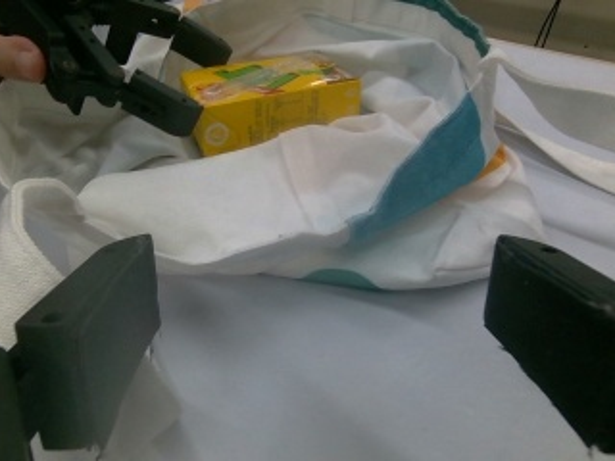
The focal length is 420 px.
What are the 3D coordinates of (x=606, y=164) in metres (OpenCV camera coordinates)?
(0.181, -0.040, 0.262)

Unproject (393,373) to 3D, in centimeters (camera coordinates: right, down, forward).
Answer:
(3.3, 5.5, 16.3)

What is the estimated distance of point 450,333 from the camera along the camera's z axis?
178 mm

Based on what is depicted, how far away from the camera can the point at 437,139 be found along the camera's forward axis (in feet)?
0.604

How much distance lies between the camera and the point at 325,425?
5.81 inches

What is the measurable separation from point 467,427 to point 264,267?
0.100 m

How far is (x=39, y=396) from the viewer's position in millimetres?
64

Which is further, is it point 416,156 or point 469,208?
point 469,208

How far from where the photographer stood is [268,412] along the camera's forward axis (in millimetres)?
152

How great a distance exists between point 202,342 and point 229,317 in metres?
0.016

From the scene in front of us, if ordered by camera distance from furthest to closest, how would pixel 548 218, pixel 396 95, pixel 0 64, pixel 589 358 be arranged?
pixel 396 95 > pixel 548 218 > pixel 0 64 > pixel 589 358

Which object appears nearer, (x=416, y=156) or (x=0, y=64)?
(x=416, y=156)

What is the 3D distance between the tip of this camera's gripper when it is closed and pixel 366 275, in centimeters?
7.8

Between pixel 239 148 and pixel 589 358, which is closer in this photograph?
pixel 589 358

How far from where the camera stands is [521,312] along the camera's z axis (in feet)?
0.282

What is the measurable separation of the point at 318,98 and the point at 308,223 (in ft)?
0.311

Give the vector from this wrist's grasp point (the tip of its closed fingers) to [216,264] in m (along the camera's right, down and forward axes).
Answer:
(-0.040, 0.007, 0.059)

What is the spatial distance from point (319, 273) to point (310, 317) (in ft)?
0.069

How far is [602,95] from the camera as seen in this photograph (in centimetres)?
19.4

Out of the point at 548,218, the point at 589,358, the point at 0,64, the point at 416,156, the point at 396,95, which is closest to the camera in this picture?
the point at 589,358

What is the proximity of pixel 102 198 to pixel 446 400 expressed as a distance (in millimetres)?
176

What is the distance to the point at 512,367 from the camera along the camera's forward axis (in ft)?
0.543

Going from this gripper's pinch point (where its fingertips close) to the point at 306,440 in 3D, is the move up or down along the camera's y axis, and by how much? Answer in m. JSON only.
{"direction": "down", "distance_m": 0.066}

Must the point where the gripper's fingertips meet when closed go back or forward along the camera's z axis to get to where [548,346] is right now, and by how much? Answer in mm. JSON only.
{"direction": "back", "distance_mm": 32}

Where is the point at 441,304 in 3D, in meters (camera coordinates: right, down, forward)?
(0.059, 0.033, 0.189)

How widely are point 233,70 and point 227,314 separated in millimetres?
176

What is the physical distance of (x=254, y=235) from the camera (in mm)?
210
